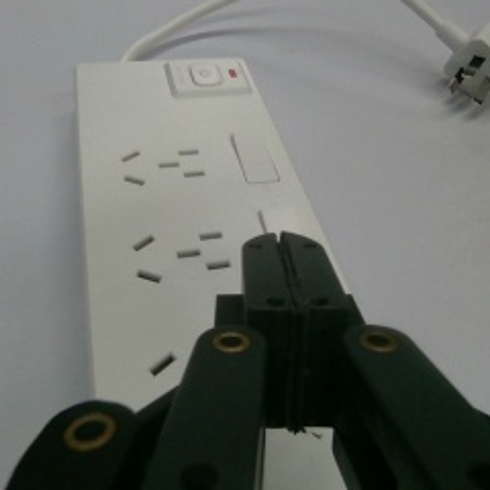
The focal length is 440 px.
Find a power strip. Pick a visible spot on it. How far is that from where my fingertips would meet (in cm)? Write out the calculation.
Where the fingertips would meet: pixel (270, 274), depth ~ 11.4 cm
Power strip: pixel (192, 188), depth ~ 17.0 cm
Ahead = object depth - fingertip depth = 17.0 - 11.4 = 5.6 cm
Right of the fingertips ~ -2.5 cm
Down from the fingertips ~ -2.9 cm
Total distance = sqrt(ahead**2 + right**2 + down**2) = sqrt(5.6**2 + (-2.5)**2 + (-2.9)**2) = 6.8 cm
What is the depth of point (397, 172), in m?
0.226
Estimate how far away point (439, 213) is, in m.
0.211
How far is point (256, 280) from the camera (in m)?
0.087
